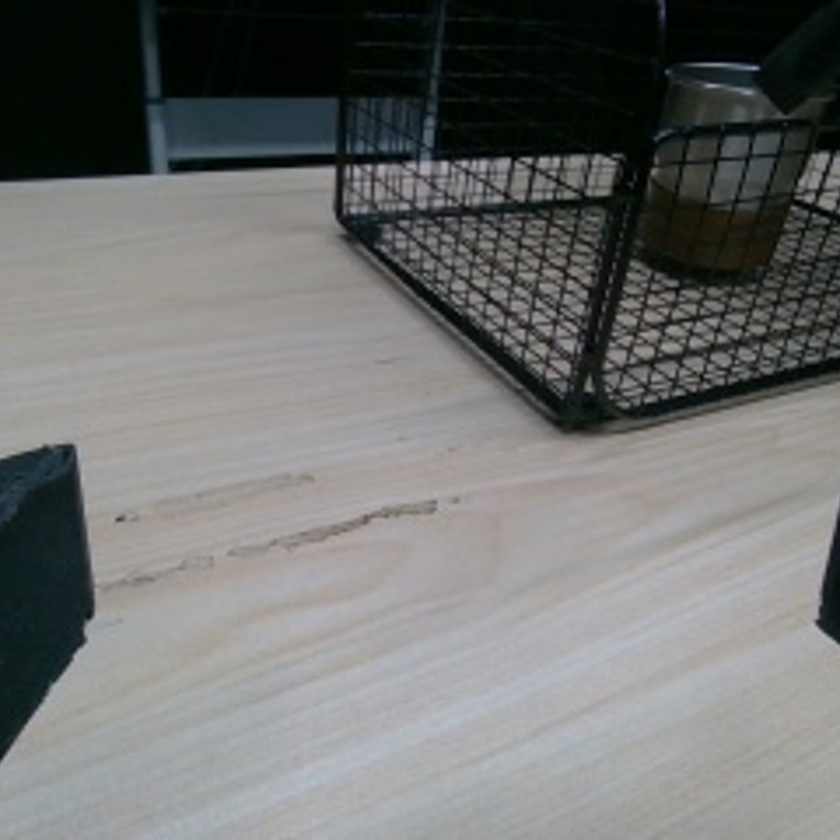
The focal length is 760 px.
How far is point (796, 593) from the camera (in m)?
0.202
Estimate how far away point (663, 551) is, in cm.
21.2
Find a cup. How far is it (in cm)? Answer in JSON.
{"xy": [705, 250], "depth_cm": 37.2}
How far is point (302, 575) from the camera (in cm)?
19.5
